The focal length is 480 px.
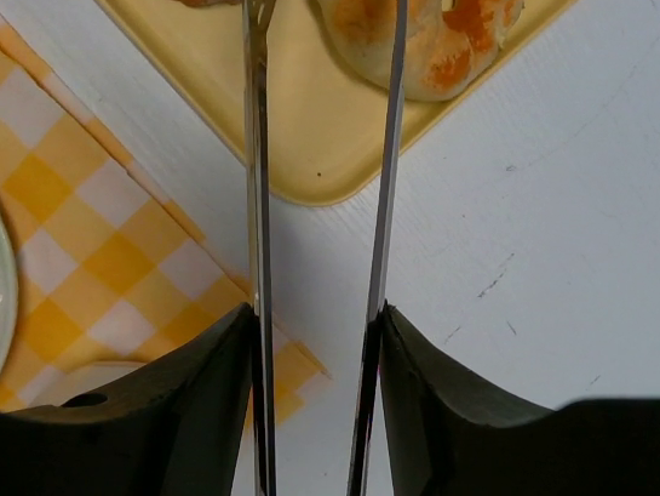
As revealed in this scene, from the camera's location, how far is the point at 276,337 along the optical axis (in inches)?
10.11

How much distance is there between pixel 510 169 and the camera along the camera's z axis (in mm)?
264

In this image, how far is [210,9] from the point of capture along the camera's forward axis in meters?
0.221

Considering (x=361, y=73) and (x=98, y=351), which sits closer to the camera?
(x=361, y=73)

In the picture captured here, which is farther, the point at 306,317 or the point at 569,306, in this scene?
the point at 569,306

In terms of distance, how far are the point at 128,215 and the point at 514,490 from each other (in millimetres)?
219

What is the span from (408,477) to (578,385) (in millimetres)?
268

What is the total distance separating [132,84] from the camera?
0.226m

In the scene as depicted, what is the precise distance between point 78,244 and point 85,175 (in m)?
0.035

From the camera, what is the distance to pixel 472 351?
287 mm

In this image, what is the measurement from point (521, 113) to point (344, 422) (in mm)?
204

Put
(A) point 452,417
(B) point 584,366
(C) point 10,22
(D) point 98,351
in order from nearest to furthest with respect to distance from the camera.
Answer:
1. (A) point 452,417
2. (C) point 10,22
3. (D) point 98,351
4. (B) point 584,366

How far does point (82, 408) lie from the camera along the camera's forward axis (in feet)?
0.223

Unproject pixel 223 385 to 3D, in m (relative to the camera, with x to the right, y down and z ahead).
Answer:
(-0.023, 0.030, 0.104)

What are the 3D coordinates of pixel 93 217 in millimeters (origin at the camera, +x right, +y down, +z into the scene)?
(-113, -14, 227)

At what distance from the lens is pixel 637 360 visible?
1.011 feet

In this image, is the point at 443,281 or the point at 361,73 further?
the point at 443,281

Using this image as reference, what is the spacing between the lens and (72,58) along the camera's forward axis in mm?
220

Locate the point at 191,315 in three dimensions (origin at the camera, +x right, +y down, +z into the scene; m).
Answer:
(-0.072, 0.035, 0.247)

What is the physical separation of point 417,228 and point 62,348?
7.77 inches

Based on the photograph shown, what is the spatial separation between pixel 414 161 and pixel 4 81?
0.193 meters

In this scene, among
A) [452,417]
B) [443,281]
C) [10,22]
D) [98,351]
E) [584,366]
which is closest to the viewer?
[452,417]

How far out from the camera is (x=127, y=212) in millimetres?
228
